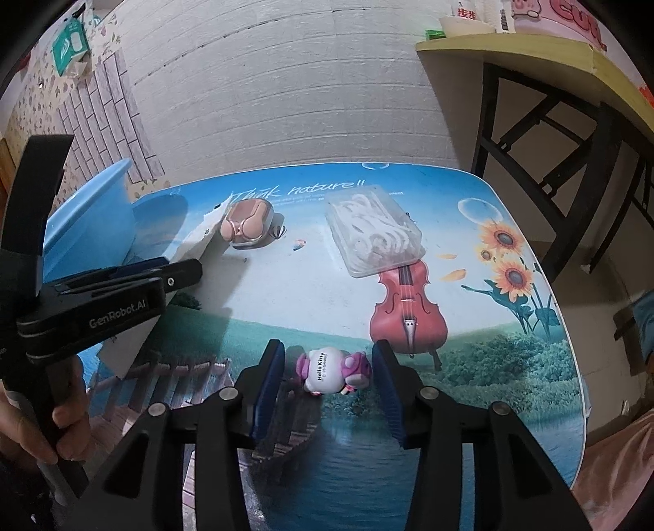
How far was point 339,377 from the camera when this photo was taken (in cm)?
10.7

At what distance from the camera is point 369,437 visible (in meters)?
0.10

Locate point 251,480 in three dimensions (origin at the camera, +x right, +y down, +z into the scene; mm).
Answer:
(-37, 97, 88)

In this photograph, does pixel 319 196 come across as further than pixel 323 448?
Yes

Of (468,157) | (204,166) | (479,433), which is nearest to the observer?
(479,433)

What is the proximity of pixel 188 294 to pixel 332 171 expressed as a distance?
8.44 inches

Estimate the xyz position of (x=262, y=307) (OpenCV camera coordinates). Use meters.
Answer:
(-0.043, 0.018, 0.160)

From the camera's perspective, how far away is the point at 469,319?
136mm

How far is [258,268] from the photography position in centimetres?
18.5

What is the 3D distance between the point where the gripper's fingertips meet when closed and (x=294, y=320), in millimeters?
33

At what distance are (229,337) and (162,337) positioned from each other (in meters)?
0.06

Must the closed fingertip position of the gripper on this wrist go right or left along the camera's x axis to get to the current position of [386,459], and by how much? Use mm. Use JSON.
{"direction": "right", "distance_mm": 26}

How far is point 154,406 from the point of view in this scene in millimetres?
61

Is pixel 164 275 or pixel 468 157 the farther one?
pixel 468 157

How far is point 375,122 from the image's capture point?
0.60 metres

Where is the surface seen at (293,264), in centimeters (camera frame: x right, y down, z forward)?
(-2.5, -1.1, 18.3)

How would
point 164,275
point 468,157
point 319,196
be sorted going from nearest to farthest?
1. point 164,275
2. point 319,196
3. point 468,157

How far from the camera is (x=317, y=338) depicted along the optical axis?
0.14 m

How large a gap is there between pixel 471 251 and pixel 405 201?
0.277ft

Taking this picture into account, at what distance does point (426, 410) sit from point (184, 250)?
19.6 cm

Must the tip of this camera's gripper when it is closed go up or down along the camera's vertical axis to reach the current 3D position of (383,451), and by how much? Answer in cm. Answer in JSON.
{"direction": "down", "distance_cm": 4.4}

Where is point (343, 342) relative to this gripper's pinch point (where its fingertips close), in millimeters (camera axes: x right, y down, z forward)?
(8, -1, 8)

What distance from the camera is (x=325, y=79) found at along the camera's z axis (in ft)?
1.68

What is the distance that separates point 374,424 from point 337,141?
737 mm

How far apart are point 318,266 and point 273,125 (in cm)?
65.9

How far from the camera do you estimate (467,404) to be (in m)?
0.10

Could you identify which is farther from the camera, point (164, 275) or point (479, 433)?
point (164, 275)
